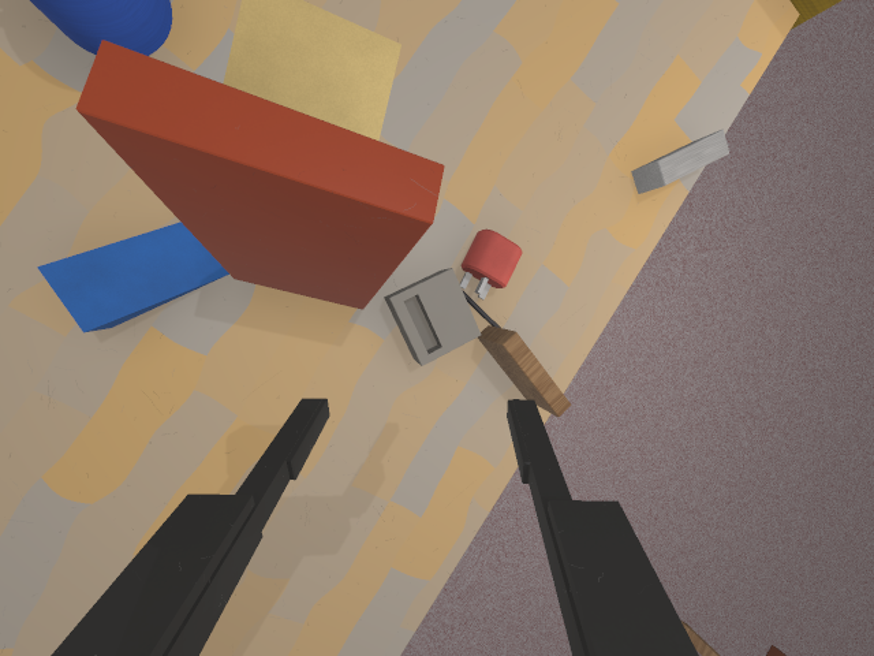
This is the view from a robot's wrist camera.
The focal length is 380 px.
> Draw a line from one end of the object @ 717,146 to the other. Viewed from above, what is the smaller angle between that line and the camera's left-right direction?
26°
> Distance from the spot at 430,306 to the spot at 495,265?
7.0 centimetres
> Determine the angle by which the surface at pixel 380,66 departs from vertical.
90°
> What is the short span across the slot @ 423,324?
1.4 centimetres
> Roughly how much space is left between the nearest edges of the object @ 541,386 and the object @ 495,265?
2.8 centimetres
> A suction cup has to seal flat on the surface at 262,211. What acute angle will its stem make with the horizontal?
11°
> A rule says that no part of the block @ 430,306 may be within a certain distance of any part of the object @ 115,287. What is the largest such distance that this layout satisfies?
12.8 centimetres
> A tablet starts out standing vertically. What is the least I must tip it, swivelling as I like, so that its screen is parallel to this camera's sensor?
74°
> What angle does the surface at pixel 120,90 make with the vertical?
79°
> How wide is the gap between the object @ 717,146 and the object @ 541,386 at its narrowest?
22.3 centimetres
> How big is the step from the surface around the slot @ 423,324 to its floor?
1.6 centimetres
